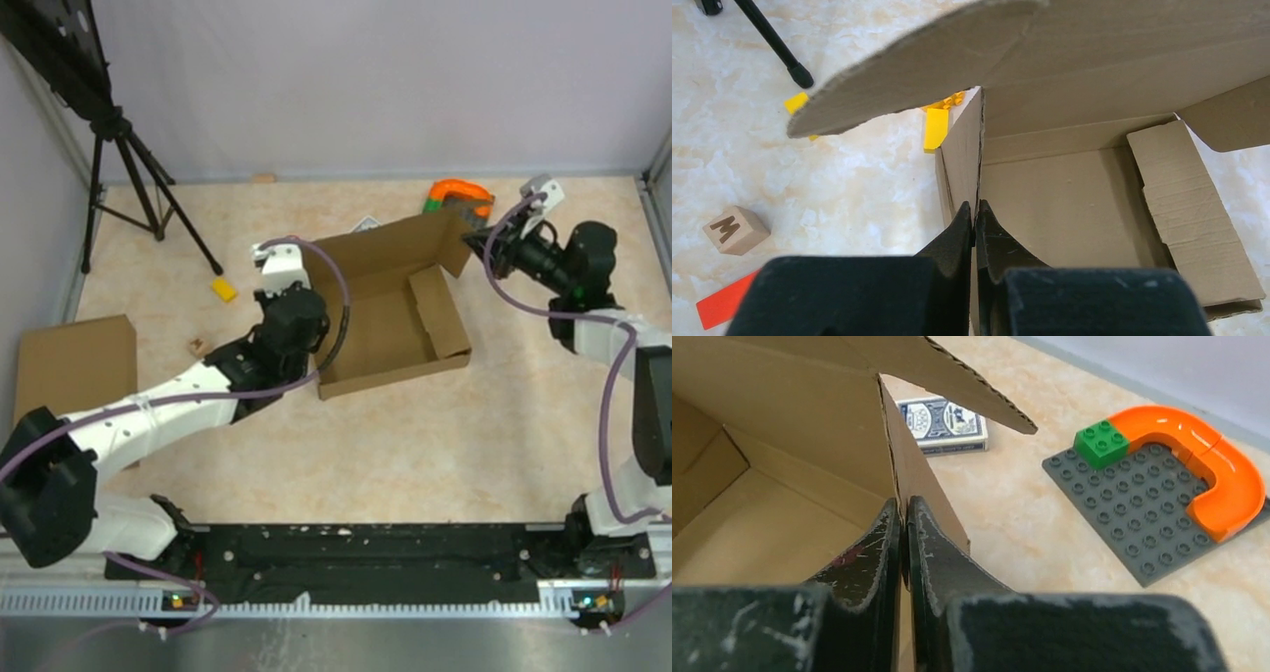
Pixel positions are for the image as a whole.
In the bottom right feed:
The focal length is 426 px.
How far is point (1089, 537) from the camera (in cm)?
33.6
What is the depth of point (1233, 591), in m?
0.30
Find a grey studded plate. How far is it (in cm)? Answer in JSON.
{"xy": [1130, 506], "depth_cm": 33.9}
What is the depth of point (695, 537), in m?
0.37
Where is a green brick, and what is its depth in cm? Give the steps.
Position in the image: (1104, 444)
Opposite edges: (1085, 428), (1116, 460)
Apparent size = sqrt((1116 - 1085)**2 + (460 - 428)**2) = 45 px
Physical size ~ 3.7 cm
Distance from the camera = focal length * physical size / apparent size = 426 * 3.7 / 45 = 35.0 cm
